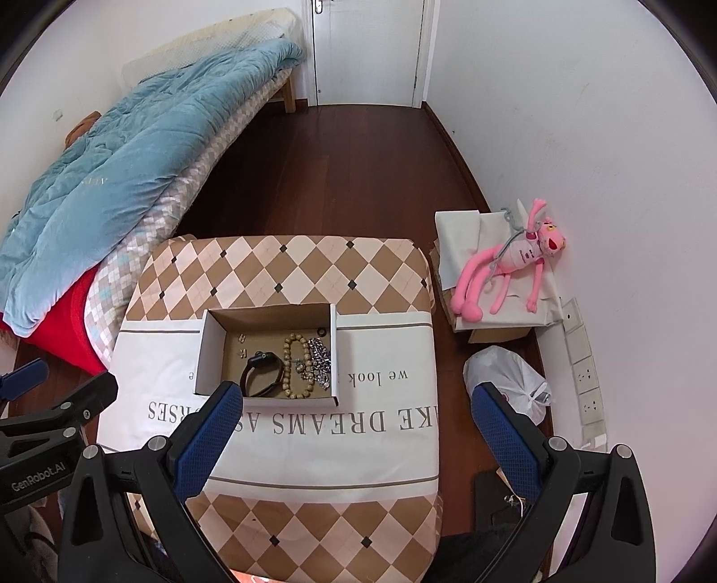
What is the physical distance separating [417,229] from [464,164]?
0.59 m

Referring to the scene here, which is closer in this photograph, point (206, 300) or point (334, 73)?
point (206, 300)

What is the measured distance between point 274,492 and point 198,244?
0.48 m

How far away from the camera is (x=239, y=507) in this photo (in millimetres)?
278

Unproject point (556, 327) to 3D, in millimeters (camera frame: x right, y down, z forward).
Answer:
(618, 70, 691)

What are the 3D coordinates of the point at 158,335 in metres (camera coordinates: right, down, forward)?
(-0.354, 0.054, 0.399)

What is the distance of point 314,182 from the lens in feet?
4.28

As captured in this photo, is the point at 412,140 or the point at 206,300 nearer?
the point at 206,300

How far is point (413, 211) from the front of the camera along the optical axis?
1214 mm

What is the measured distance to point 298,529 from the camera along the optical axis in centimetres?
27.0

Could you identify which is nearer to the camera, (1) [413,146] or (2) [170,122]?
(2) [170,122]

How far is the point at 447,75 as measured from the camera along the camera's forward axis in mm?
1276

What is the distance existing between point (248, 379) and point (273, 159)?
1479 mm

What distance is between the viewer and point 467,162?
1299 millimetres

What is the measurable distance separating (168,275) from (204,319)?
0.23 m

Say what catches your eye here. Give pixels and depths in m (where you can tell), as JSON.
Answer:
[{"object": "blue quilt", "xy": [135, 148]}, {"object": "small black ring", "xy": [321, 332]}, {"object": "plastic bag", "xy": [507, 377], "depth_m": 0.682}, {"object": "pink plush toy", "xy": [511, 265], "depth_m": 0.746}, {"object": "silver chain", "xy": [321, 359]}, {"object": "white door", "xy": [368, 50]}]

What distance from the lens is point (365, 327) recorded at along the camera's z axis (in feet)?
1.37

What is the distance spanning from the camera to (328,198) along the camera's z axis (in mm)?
1242
